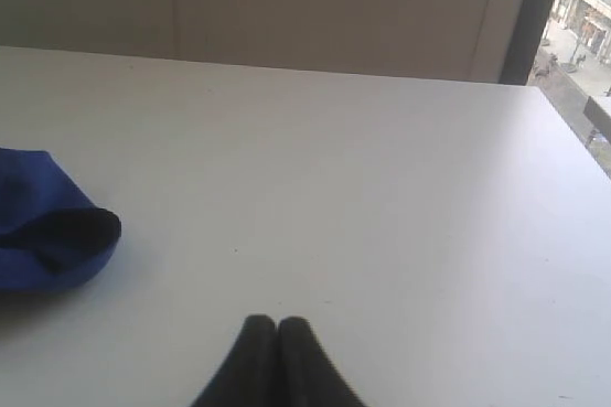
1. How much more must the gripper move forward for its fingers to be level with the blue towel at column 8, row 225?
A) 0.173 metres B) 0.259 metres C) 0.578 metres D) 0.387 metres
B
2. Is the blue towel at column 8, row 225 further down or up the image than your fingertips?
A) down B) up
B
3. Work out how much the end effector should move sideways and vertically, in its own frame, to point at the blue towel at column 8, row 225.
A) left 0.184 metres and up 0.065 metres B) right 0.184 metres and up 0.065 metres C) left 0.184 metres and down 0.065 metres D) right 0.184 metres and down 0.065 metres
C
